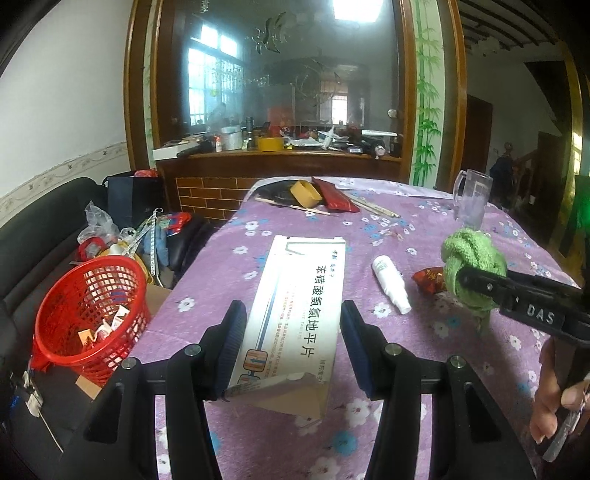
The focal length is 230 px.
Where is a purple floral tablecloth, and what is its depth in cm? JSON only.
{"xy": [424, 229], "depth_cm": 45.0}
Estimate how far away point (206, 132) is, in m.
1.05
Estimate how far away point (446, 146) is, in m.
0.81
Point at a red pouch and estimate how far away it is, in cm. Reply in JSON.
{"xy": [336, 199], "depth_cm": 52.2}
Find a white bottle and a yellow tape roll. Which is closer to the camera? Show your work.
White bottle: pixel (391, 284), depth: about 27.3 cm
Yellow tape roll: pixel (306, 192), depth: about 49.9 cm
Comparison: 27.3 < 49.9
Closer: white bottle
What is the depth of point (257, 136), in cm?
92.5
